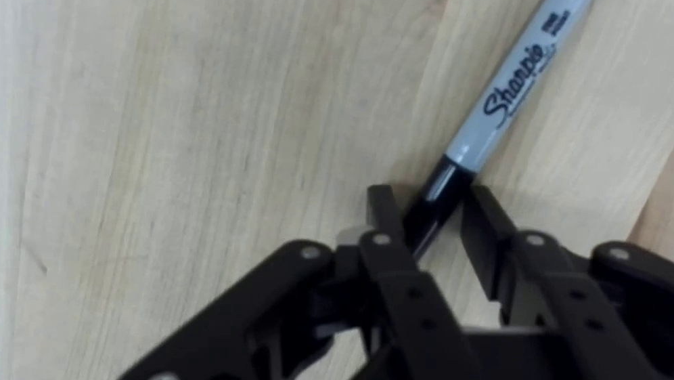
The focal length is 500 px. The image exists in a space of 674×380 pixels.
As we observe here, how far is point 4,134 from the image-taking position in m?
0.179

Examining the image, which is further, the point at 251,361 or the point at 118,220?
the point at 118,220

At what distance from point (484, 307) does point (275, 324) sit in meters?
0.112

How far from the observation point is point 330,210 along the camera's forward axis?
179 mm

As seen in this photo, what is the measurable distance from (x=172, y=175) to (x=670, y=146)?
170 mm

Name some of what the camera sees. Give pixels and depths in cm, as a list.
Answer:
- marker [508,84]: 15.1 cm

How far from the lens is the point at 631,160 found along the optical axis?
16.4cm

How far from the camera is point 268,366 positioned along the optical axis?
0.335 ft

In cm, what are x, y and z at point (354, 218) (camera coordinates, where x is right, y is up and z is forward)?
(0.7, -1.0, 17.9)

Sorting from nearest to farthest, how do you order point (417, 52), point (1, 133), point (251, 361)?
point (251, 361) → point (417, 52) → point (1, 133)

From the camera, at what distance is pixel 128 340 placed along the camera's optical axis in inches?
8.11

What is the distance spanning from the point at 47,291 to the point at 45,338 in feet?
0.075

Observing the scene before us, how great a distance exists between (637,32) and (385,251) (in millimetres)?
107

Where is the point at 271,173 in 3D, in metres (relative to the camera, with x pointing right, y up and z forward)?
(-0.023, 0.006, 0.176)

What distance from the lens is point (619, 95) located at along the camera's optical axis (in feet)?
0.516

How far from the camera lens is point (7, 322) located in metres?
0.208

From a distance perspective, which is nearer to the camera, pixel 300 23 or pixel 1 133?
pixel 300 23

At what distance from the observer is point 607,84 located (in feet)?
0.513
